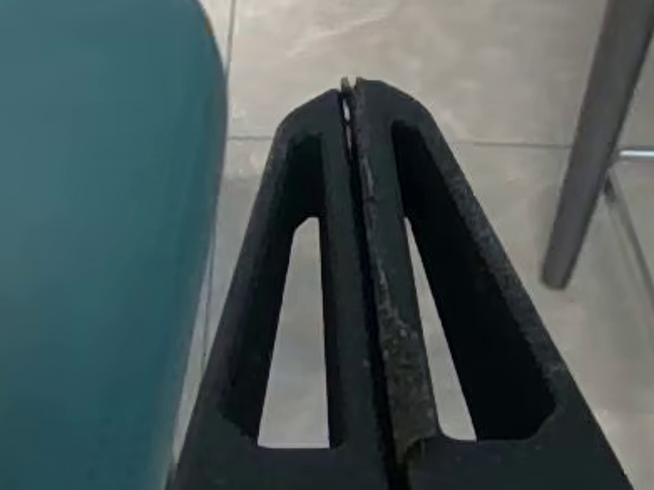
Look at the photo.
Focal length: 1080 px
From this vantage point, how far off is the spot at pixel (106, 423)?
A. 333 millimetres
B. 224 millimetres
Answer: B.
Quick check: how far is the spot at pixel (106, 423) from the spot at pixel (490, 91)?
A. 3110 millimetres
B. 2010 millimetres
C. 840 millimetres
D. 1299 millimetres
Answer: D.
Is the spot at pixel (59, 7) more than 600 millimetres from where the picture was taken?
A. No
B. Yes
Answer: A.
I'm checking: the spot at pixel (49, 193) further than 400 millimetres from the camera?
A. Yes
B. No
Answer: B.
